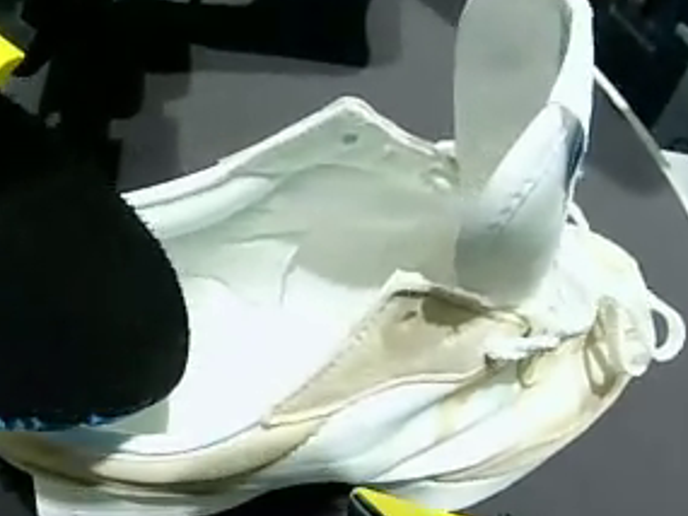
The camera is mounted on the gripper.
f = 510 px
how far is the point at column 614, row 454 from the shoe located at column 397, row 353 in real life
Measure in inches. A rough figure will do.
7 inches.
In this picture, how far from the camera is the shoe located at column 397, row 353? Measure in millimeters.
116 millimeters.
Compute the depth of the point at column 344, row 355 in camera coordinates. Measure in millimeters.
109 millimeters.
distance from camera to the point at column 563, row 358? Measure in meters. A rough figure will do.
0.18 meters.
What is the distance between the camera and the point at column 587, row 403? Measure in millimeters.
183 millimeters.
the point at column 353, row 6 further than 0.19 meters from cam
Yes.
